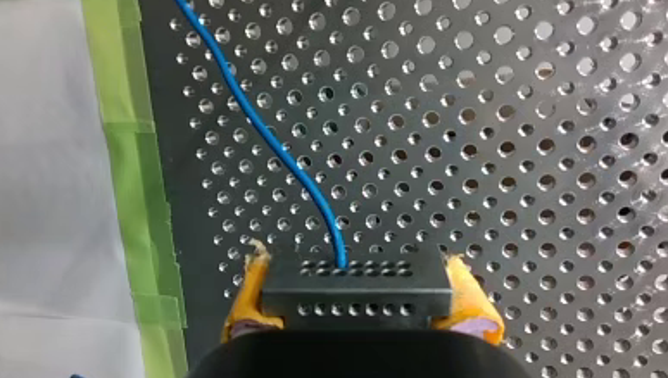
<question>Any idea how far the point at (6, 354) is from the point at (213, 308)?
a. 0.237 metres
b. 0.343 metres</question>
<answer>a.</answer>
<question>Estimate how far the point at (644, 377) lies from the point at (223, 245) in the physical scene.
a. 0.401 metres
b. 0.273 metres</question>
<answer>b.</answer>
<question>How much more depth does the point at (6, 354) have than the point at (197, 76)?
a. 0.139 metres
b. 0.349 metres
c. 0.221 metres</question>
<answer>a.</answer>
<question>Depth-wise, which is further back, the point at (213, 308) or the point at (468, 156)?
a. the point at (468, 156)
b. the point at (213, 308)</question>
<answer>b.</answer>
